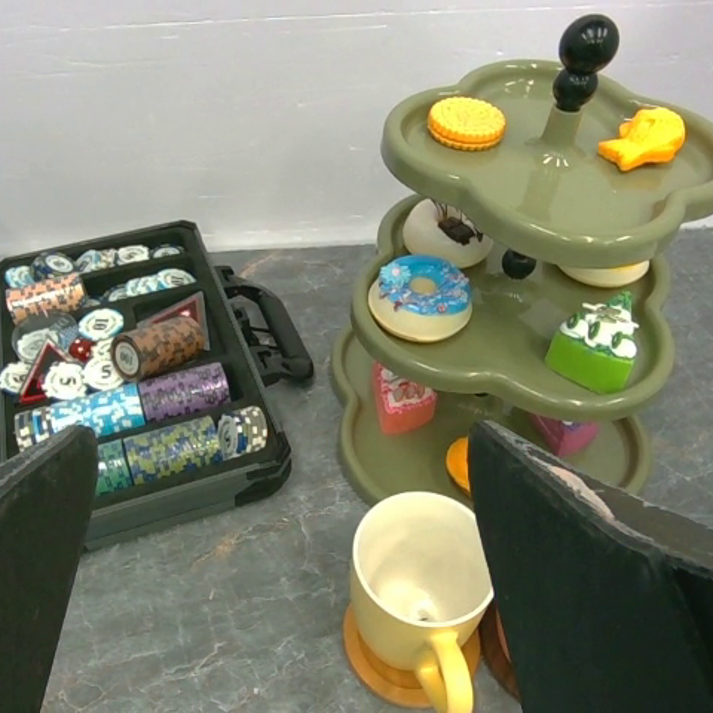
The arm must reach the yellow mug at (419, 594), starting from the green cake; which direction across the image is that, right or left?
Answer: left
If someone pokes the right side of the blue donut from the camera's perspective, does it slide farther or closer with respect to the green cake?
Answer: farther
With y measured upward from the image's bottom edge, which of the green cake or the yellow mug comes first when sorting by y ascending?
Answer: the yellow mug
